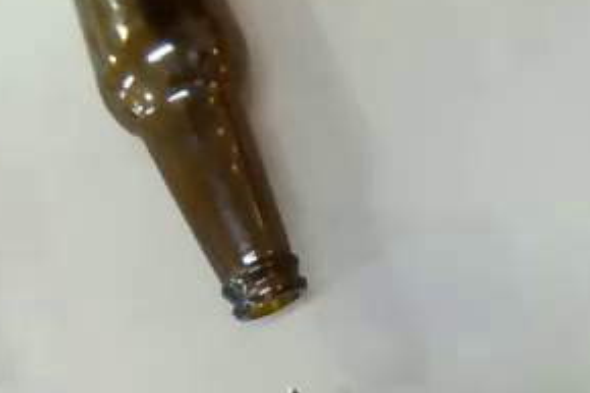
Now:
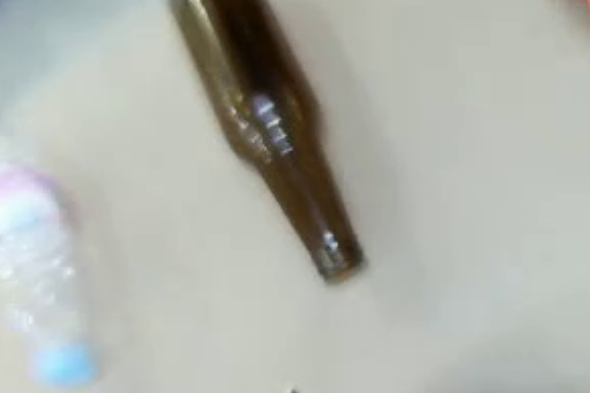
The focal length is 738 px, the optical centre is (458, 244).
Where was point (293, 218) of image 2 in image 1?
[193, 217]
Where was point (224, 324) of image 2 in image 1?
[112, 366]
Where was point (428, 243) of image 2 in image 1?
[405, 261]
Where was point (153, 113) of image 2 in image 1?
[34, 59]
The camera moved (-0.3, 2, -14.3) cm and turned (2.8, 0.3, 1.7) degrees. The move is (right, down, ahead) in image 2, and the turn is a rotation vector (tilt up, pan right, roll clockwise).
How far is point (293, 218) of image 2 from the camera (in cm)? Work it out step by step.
In image 1: (193, 217)
Lens distortion: too large to triangulate
Depth ≈ 37.0 cm
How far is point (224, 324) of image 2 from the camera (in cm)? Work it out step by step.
In image 1: (112, 366)
Lens distortion: too large to triangulate
Depth ≈ 40.8 cm
